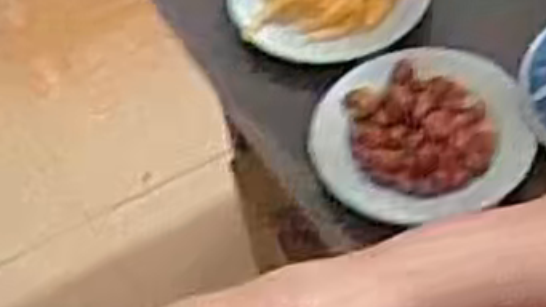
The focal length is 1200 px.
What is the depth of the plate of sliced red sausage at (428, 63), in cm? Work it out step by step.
Edges: (306, 141), (538, 141)
True size: about 13.5 cm
Size in the image = 538 - 306 = 232 px
Distance from the camera = focal length * true size / size in the image = 1200 * 13.5 / 232 = 69.8 cm
